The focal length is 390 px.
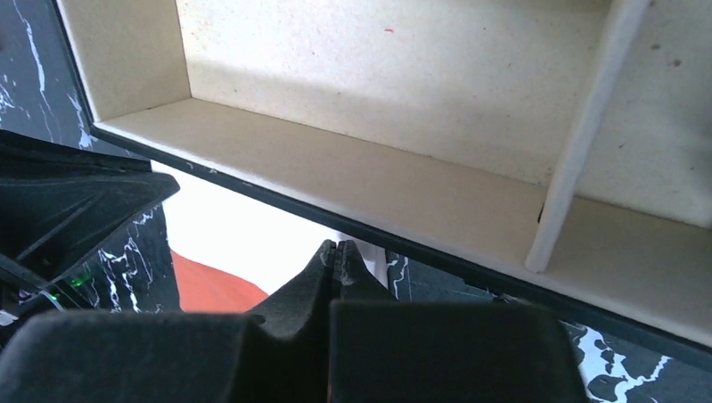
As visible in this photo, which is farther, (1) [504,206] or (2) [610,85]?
(1) [504,206]

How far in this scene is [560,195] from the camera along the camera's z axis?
0.073m

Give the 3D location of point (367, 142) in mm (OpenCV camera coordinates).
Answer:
(4, -21, 140)

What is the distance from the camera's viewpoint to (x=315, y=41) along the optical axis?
13.5 cm

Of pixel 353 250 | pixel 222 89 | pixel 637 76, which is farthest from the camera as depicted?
pixel 222 89

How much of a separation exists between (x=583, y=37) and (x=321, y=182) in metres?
0.078

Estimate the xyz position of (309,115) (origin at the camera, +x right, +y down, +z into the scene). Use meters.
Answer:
(-0.018, -0.033, 0.150)

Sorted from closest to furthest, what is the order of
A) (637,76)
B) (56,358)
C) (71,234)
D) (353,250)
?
1. (56,358)
2. (637,76)
3. (353,250)
4. (71,234)

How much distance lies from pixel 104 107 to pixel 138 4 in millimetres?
42

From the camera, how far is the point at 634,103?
0.096 metres

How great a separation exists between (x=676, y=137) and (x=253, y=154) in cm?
11.9

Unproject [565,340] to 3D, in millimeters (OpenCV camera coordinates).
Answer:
(17, 12, 32)

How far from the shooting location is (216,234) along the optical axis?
0.740 ft

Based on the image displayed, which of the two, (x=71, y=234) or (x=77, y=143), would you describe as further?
(x=77, y=143)

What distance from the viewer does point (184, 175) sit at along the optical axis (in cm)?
21.7

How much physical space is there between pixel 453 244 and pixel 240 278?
17.3cm

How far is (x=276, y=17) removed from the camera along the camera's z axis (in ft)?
0.455

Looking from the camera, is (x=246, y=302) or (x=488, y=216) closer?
(x=488, y=216)

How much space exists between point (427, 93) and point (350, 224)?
0.051 meters

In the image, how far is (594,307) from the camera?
0.256 ft

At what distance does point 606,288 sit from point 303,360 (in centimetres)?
6.3

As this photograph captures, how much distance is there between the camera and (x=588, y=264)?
0.085 m

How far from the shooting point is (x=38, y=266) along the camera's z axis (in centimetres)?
19.0
